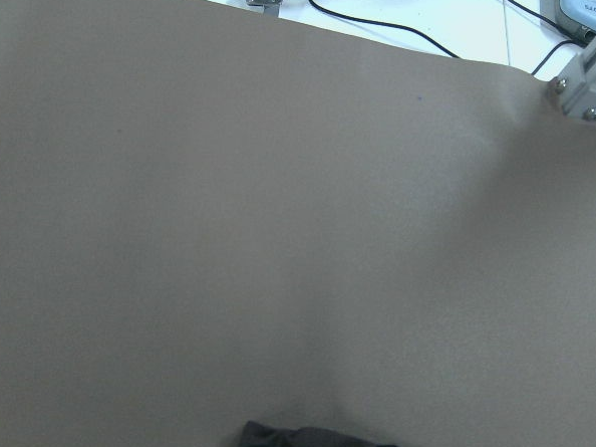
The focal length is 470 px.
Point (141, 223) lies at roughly 21.9 cm from the camera.
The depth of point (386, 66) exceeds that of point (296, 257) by 7.3 cm.
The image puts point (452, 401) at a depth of 20.2 cm.
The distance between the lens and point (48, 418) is 17.5 cm.
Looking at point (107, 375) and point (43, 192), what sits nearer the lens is point (107, 375).
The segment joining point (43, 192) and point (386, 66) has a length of 21.0 cm.
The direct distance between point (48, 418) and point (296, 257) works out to 12.0 cm.
